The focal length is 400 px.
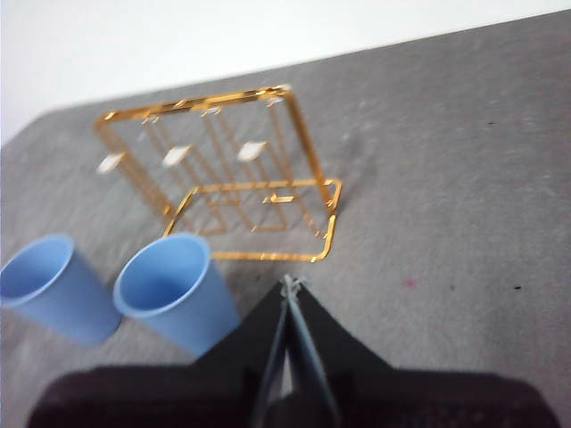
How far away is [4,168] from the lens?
826 millimetres

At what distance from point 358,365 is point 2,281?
1.413 ft

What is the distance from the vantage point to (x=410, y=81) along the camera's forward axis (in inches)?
24.22

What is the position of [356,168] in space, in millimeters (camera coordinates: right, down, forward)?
(82, -57, 515)

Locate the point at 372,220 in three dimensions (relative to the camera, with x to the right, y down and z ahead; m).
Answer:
(0.089, 0.009, 0.445)

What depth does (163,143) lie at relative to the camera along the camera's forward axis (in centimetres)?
70.9

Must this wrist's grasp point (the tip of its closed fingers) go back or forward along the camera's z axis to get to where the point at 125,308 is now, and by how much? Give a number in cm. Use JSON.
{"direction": "forward", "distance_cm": 19.2}

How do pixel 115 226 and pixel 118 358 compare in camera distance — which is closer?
pixel 118 358

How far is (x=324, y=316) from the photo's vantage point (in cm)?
10.4

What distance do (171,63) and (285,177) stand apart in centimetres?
47.6

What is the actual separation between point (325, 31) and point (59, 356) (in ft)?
2.141

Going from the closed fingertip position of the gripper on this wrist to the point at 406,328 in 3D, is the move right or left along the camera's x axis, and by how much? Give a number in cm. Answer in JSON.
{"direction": "right", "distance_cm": 9.7}

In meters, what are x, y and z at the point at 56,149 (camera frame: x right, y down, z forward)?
(-0.477, -0.128, 0.818)

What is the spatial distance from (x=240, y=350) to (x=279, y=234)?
388 millimetres

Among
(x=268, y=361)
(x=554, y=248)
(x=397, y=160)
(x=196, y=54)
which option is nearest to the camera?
(x=268, y=361)

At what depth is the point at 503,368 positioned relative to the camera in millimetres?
305

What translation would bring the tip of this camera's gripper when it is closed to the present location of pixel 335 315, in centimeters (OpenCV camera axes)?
(3.9, 6.7, 25.5)

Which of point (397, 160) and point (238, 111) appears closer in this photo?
point (397, 160)

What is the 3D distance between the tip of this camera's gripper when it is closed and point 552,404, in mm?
261

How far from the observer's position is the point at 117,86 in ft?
3.021

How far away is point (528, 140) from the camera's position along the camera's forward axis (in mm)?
460

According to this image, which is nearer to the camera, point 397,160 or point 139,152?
point 397,160

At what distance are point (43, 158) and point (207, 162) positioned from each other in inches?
16.03

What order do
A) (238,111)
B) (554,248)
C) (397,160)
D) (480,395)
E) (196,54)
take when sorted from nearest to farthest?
(480,395)
(554,248)
(397,160)
(238,111)
(196,54)

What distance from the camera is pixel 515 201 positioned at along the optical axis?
0.408m

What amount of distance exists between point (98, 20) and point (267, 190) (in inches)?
22.36

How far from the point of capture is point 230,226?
0.507 m
